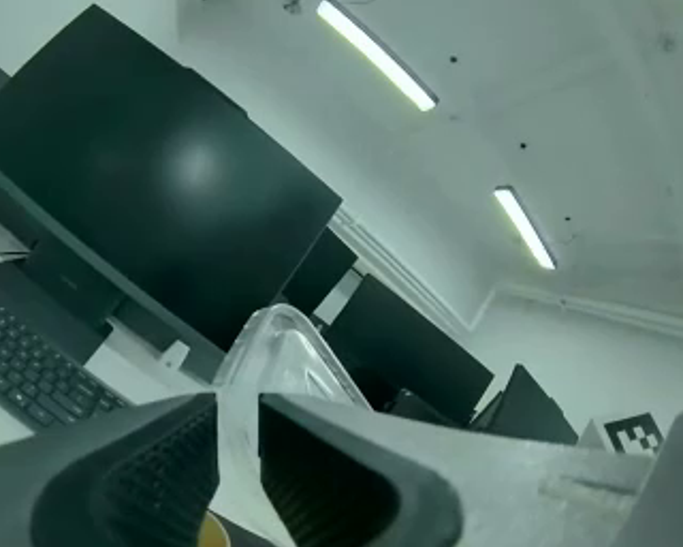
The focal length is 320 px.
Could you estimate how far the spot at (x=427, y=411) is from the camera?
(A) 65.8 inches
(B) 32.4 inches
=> (B) 32.4 inches
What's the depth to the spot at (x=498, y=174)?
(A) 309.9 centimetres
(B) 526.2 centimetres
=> (A) 309.9 centimetres
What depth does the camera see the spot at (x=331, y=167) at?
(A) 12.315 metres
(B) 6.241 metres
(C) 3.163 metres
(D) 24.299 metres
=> (C) 3.163 metres
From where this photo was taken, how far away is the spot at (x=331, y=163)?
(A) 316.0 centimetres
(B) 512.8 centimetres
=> (A) 316.0 centimetres
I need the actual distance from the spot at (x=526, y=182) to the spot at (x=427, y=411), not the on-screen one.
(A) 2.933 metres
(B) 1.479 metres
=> (A) 2.933 metres
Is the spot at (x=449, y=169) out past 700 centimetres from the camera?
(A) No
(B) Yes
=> (A) No
